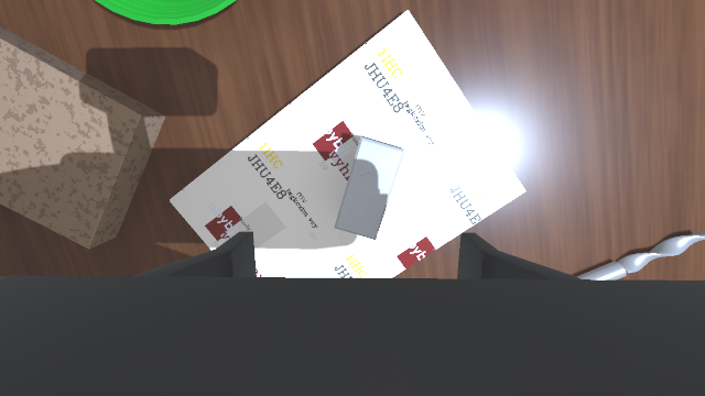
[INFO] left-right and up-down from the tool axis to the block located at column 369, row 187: Right 0.7 centimetres; up 1.3 centimetres.
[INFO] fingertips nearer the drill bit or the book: The book.
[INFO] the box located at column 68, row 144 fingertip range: 20.4 centimetres.
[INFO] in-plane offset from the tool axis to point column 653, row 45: Right 18.2 centimetres; up 9.4 centimetres.
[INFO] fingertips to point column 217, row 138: Left 9.5 centimetres; up 3.8 centimetres; forward 11.6 centimetres.
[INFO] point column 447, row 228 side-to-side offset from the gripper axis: Right 6.1 centimetres.
